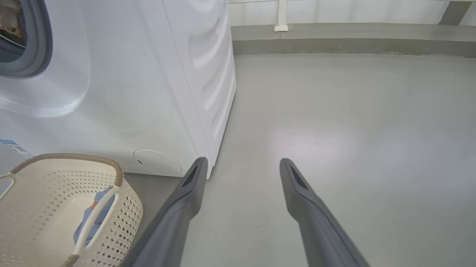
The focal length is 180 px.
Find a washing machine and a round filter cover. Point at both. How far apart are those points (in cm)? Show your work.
Washing machine: pixel (141, 92), depth ≈ 25.2 cm
Round filter cover: pixel (158, 162), depth ≈ 39.1 cm
Gap in the image plane ≈ 12.6 cm
Depth gap = 39.1 − 25.2 = 13.9 cm
Total distance = √(gap in the image plane² + depth gap²) = √(12.6² + 13.9²) = 18.8 cm
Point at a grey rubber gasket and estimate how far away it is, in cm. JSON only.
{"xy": [38, 55], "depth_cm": 24.8}
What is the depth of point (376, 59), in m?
0.774
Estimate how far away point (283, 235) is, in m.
0.348
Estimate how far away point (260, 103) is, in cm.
63.6
